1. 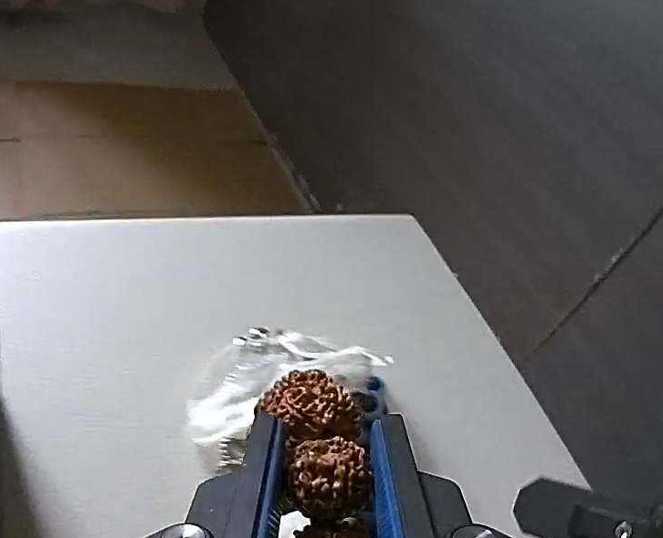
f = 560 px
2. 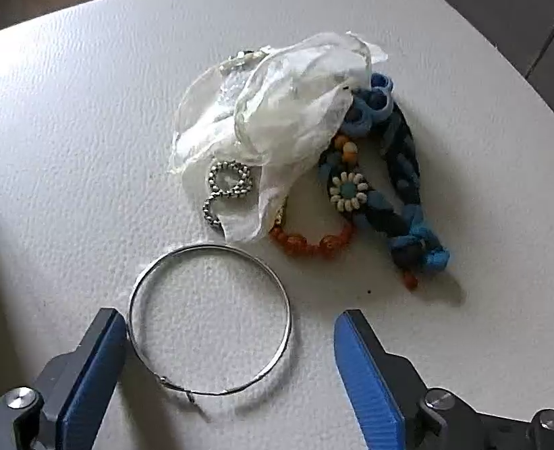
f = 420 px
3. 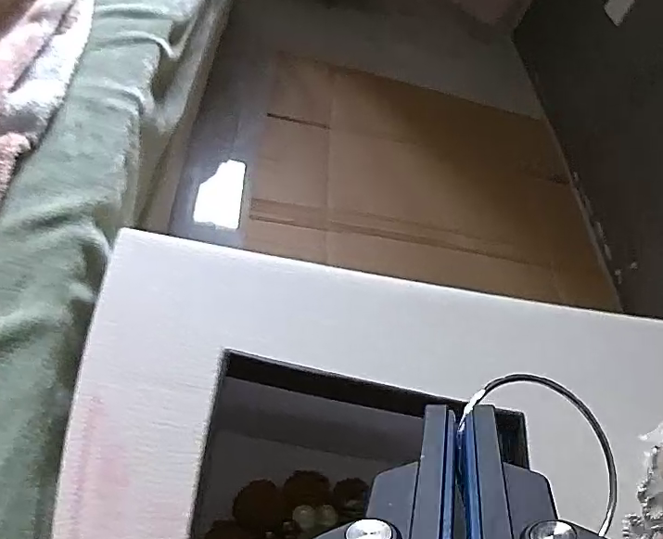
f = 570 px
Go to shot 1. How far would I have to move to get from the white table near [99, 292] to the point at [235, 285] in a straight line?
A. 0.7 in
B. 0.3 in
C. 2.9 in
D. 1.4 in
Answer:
C
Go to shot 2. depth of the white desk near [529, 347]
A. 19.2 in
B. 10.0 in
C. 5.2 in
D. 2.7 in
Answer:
C
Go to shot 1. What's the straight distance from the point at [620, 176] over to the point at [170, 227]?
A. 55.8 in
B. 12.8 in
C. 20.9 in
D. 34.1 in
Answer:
C
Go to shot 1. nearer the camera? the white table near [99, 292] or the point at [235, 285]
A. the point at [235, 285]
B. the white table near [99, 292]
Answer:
B
